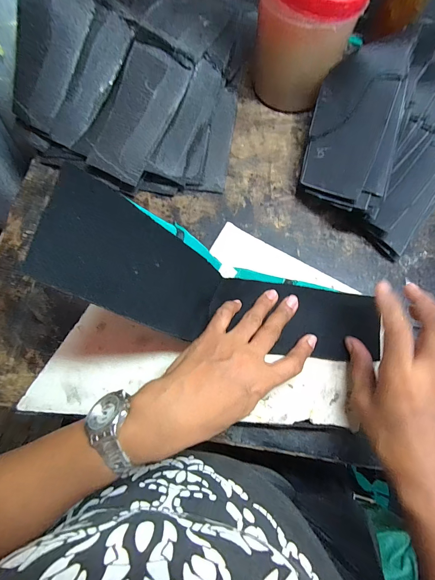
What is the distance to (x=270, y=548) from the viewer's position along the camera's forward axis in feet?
0.619

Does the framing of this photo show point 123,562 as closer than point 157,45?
Yes

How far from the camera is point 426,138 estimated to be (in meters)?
0.332

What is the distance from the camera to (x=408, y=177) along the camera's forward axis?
336mm

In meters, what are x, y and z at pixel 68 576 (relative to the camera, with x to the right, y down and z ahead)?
(-0.085, 0.164, 0.163)

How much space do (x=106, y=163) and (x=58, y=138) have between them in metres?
0.084

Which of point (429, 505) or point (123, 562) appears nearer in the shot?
point (123, 562)

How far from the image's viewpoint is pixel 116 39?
0.361 m

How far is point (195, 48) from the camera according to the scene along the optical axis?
35.8 centimetres

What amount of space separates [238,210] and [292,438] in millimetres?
270

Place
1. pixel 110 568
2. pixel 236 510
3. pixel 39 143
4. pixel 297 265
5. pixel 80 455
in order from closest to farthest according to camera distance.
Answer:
1. pixel 110 568
2. pixel 80 455
3. pixel 236 510
4. pixel 297 265
5. pixel 39 143

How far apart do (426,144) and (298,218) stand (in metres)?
0.165

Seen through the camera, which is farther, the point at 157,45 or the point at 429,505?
the point at 157,45

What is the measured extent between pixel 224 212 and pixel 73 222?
0.230 m

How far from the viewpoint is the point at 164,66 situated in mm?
354

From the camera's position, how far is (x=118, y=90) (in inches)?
14.37

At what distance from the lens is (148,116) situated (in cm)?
35.6

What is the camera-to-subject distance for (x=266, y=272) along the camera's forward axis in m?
0.312

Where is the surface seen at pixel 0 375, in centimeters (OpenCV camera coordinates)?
(-23.1, 9.1, 30.3)

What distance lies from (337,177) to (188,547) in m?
0.364

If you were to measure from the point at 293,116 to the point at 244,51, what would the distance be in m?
0.139

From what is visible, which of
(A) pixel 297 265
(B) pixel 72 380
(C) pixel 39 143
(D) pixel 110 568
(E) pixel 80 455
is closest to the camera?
(D) pixel 110 568

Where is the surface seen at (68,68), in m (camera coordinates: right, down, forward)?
(-0.186, -0.277, 0.356)
